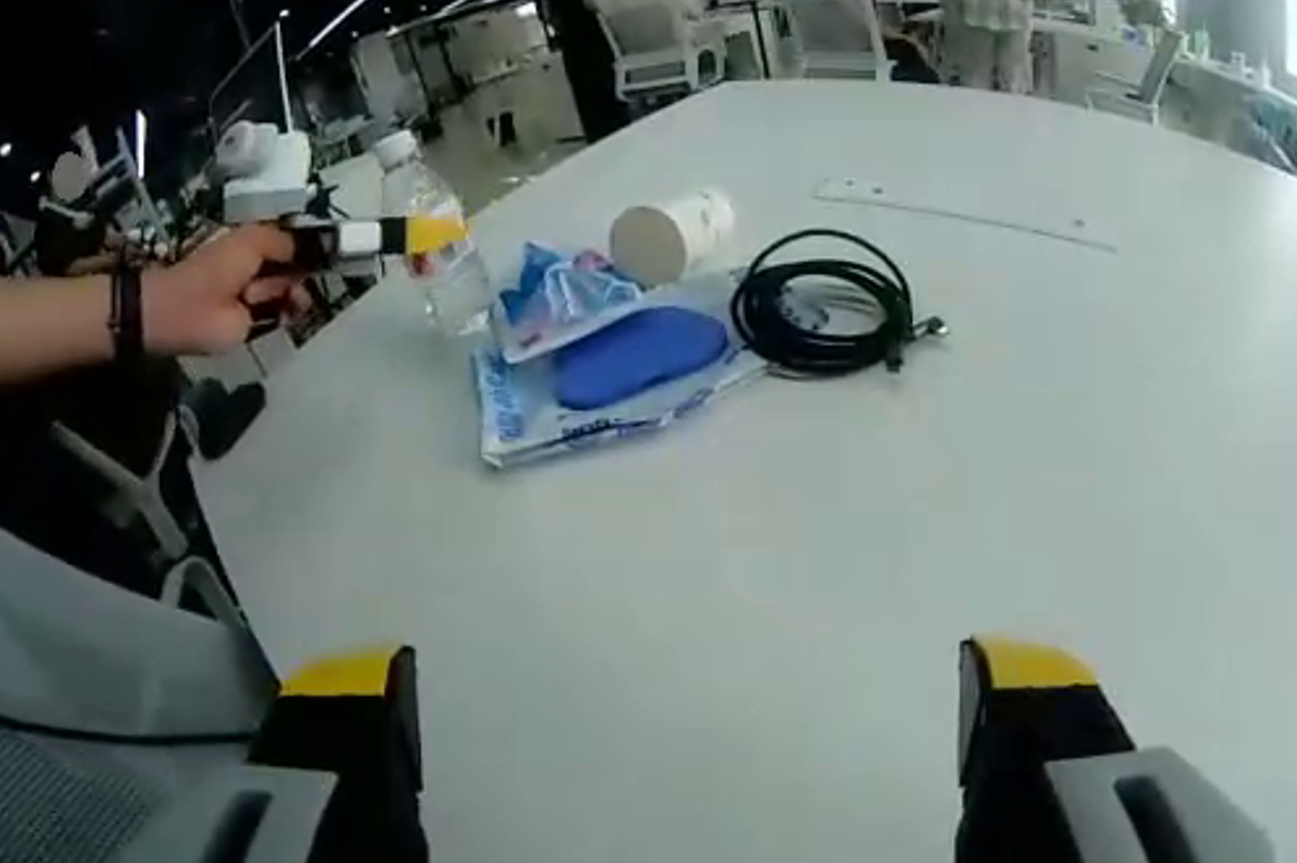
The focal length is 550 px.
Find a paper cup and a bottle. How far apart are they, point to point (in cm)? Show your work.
Paper cup: at (657, 244), depth ≈ 37.8 cm
Bottle: at (453, 278), depth ≈ 39.6 cm
Difference across the image ≈ 16.2 cm
Depth difference = 39.6 - 37.8 = 1.8 cm
Total distance = √(difference across the image² + depth difference²) = √(16.2² + 1.8²) = 16.3 cm
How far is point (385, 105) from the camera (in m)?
4.419
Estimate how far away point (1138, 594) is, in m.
0.165
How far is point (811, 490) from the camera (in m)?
0.249
